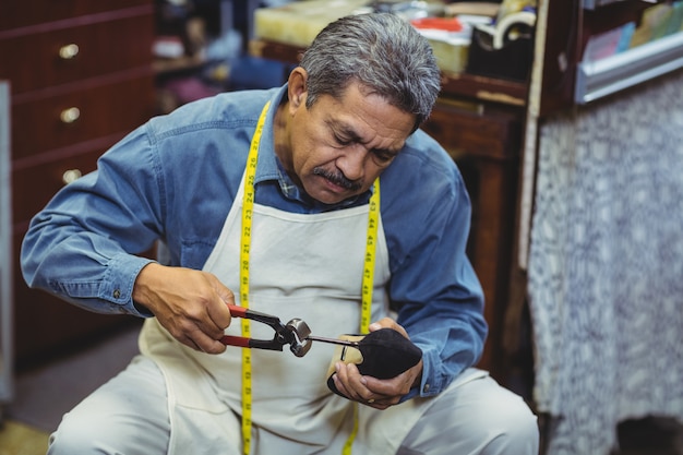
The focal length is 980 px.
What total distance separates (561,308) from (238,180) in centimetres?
104

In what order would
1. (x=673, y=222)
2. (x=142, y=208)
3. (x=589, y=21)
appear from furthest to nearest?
(x=673, y=222) > (x=589, y=21) > (x=142, y=208)

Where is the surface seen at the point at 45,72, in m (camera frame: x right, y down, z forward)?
(-0.89, -0.47, 2.94)

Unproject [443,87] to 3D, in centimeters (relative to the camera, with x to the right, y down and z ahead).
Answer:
(26, -36, 249)

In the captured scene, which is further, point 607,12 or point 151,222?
point 607,12

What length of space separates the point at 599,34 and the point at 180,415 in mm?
1381

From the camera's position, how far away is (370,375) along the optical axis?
1677 millimetres

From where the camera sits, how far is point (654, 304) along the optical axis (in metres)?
2.80

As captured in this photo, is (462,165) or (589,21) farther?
(462,165)

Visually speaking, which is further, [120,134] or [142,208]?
[120,134]

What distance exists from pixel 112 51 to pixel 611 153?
1614 millimetres

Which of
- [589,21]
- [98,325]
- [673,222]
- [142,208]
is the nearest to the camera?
[142,208]

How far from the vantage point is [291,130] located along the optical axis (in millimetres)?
1788

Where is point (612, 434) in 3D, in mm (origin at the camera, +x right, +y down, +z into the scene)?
(744, 569, 2684)

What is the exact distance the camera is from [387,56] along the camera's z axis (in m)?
1.63

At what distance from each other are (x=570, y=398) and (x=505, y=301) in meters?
0.31

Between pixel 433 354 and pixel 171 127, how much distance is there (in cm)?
64

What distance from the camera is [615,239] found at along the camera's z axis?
2.61 m

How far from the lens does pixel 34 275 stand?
1708mm

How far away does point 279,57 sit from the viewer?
2727mm

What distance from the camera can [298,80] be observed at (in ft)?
5.69

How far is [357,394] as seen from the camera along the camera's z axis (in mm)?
1703

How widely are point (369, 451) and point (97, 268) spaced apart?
640 millimetres
